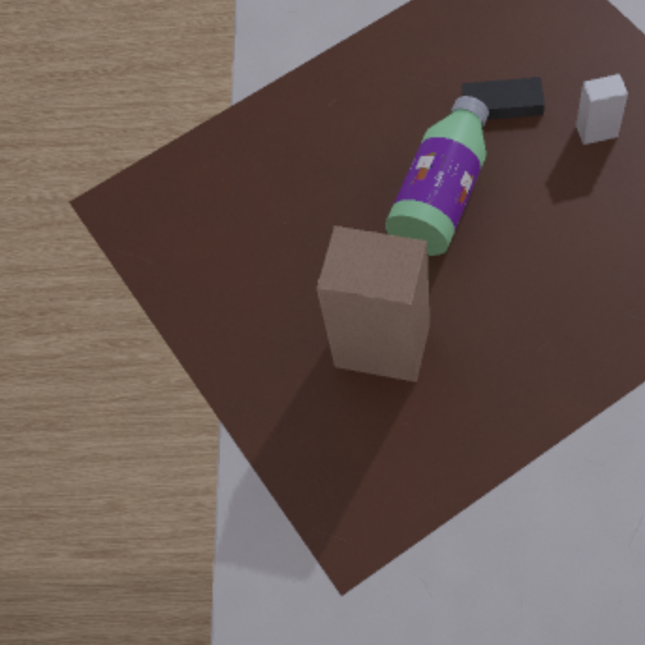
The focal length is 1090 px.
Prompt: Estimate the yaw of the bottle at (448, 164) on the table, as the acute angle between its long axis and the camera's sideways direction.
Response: 67°

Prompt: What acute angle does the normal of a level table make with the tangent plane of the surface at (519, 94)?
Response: 90°

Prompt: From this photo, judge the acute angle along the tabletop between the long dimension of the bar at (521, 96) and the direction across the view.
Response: 2°

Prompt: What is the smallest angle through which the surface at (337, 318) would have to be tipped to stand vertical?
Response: 0°

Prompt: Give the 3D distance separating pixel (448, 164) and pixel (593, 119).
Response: 13 cm

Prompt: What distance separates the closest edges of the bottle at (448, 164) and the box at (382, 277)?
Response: 6 cm

